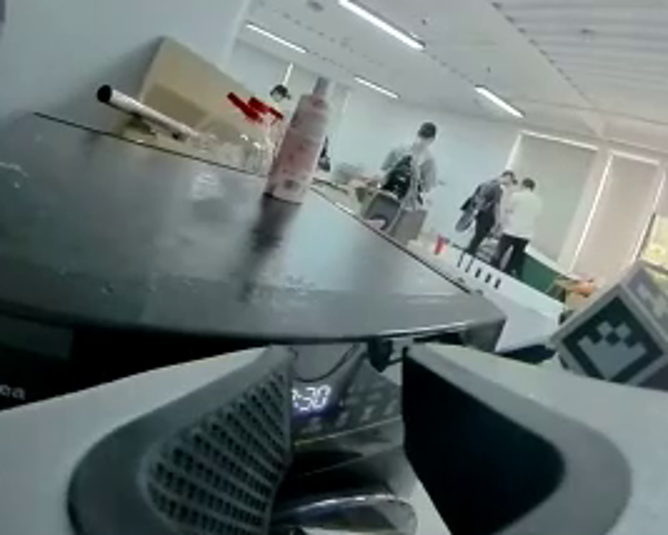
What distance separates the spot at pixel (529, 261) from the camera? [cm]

Looks like 487.6 cm.

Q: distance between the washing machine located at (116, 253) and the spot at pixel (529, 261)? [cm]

I get 541.6 cm.

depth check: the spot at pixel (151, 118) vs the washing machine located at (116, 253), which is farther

The spot at pixel (151, 118) sits farther back.

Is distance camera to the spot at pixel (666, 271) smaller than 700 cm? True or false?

True.

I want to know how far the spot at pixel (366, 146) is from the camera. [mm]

Somewhere near 5140 mm.

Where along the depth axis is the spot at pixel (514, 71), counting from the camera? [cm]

Approximately 392.1 cm.

